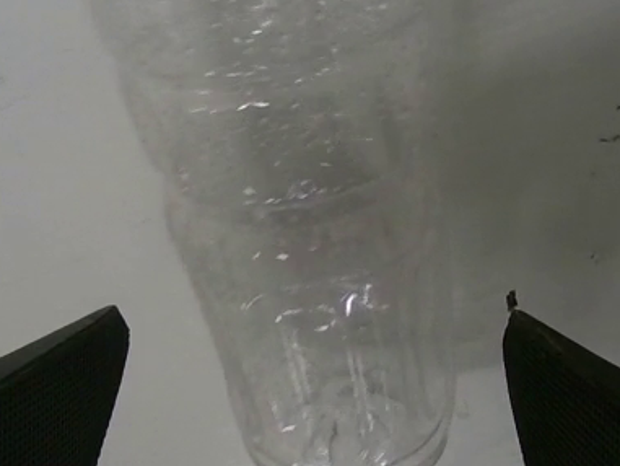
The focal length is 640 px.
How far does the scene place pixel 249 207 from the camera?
0.189 m

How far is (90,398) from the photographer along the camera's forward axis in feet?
0.434

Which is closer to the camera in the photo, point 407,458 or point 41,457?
point 41,457

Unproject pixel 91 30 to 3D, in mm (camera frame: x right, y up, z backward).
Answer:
(-55, 51, -165)

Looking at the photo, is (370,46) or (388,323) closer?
(370,46)

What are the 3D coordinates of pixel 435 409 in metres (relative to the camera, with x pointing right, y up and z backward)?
(0.045, -0.064, -0.227)

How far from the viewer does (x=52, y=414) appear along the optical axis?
11.5 centimetres

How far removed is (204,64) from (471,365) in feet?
0.418

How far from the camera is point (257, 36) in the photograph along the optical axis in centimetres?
15.7

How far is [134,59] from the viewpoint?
0.550ft

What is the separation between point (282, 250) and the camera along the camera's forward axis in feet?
0.642

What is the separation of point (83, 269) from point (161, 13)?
98 mm

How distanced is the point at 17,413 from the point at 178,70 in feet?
0.316

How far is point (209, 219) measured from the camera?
0.195m

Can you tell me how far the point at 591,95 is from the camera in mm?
149

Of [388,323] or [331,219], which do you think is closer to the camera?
[331,219]

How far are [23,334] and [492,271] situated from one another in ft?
0.580
